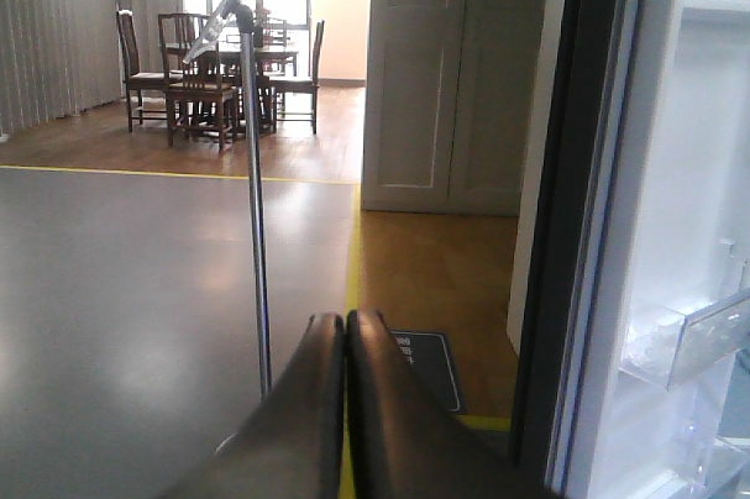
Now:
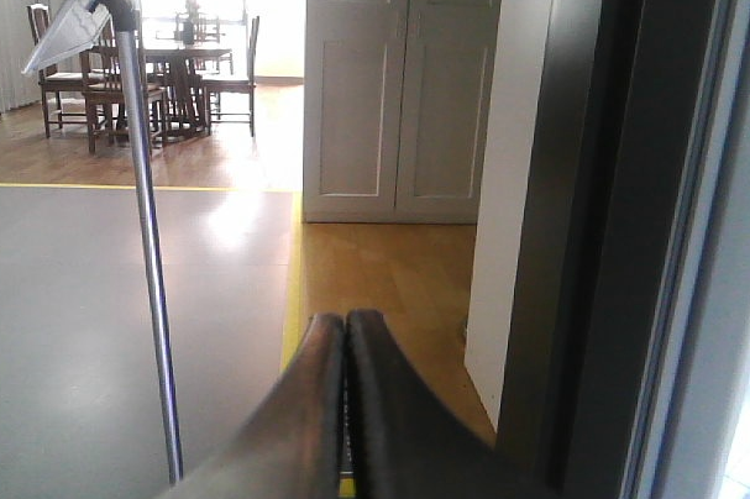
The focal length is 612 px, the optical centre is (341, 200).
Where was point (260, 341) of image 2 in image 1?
[323, 305]
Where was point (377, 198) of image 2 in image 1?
[431, 189]
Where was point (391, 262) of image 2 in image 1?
[441, 247]
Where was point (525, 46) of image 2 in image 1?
hidden
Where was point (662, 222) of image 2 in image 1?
[591, 141]
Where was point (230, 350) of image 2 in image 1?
[298, 311]
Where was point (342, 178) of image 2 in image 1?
[399, 170]
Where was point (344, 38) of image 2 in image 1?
[404, 41]
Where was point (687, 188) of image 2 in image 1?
[604, 121]
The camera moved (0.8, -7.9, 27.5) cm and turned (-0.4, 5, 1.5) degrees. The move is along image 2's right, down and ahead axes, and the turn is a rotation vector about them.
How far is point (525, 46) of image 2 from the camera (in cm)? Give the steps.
Match in image 1: hidden, so can't triangulate
Depth by eye ≈ 149.3 cm
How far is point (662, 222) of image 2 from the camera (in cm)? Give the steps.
Match in image 1: (591, 141)
Lens distortion: small
Corrected for the turn = (591, 141) rotated by (0.4, -5, -1.5) degrees = (529, 133)
Shift in x = 529 - 662 = -133 px
Pixels from centre = 529 - 341 = 188 px
Depth = (focal length * move right - pixels from centre * move ahead) / shift = (612 * 0.8 - 188 * 27.5) / (-133) = (489.6 - 5170) / (-133) = -4680.4 / (-133) = 35.2 cm
